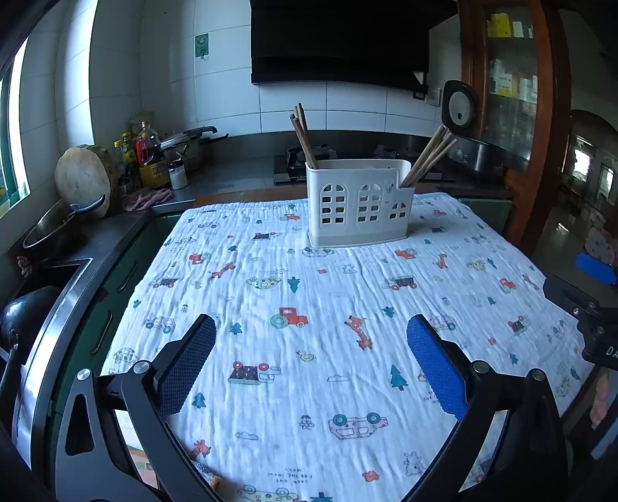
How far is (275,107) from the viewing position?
101.3 cm

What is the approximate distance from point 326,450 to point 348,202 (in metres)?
0.344

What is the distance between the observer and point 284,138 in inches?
42.90

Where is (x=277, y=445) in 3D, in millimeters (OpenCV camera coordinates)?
(-31, 179, 162)

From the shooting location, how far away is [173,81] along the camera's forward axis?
82.1 centimetres

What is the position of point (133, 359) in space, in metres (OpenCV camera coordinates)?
(-0.227, 0.140, 0.215)

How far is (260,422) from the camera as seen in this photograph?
0.180m

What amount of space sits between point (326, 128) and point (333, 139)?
7.6cm

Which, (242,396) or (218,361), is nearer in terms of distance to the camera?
(242,396)

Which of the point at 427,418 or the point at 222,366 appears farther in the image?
the point at 222,366

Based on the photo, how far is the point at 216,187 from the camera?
76.2 centimetres

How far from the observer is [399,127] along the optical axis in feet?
3.729

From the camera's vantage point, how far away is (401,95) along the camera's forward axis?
3.376 feet

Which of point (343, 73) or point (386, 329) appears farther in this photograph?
point (343, 73)

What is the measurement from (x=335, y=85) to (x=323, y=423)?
127.0cm

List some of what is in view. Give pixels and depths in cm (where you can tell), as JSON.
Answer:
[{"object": "pan", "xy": [50, 231]}, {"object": "round chopping board", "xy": [82, 179]}, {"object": "printed tablecloth", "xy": [309, 309], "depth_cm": 30.5}, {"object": "white utensil caddy", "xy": [359, 203], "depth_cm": 38.3}]

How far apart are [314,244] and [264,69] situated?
3.076ft

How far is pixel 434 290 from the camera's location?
323mm
